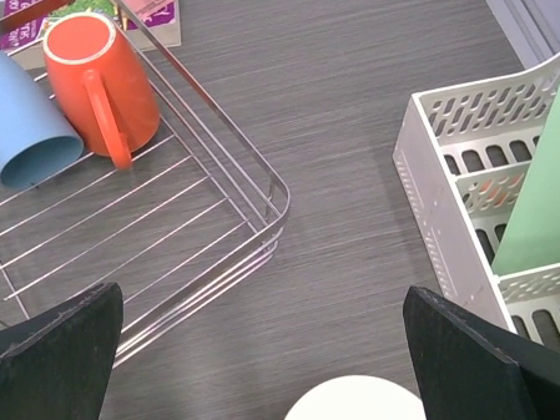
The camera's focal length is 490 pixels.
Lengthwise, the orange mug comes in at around 0.121 m.
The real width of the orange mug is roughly 0.076 m.
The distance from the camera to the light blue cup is 0.384 m.
